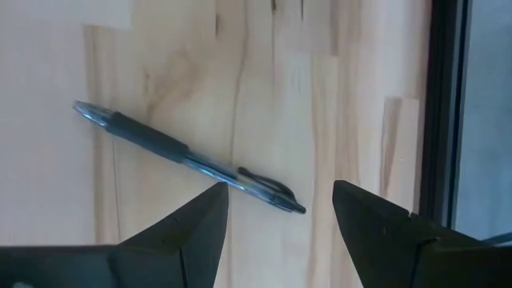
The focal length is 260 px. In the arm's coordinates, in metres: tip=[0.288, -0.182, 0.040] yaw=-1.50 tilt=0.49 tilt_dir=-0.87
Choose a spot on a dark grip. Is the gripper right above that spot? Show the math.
Dark grip: at (150, 138)
Spot straight below the gripper: (238, 169)
Error right in the image ≈ -0.050 m
Error up in the image ≈ 0.020 m
Image right, in the arm's axes = (cos(yaw), sin(yaw)) = (cos(-1.50), sin(-1.50)) = (0.071, -0.997)
Image up, in the arm's axes = (-sin(yaw), cos(yaw)) = (0.997, 0.071)
Move = error right × image right + error up × image up = -0.050 × (0.071, -0.997) + 0.020 × (0.997, 0.071) = (0.016, 0.051) m
New position = tip + move = (0.288, -0.182) + (0.016, 0.051) = (0.304, -0.131) m
Length of the move = √(0.016² + 0.051²) = 0.053 m
Lined up (within 0.02 m)? 0.053 ≥ 0.02, so no
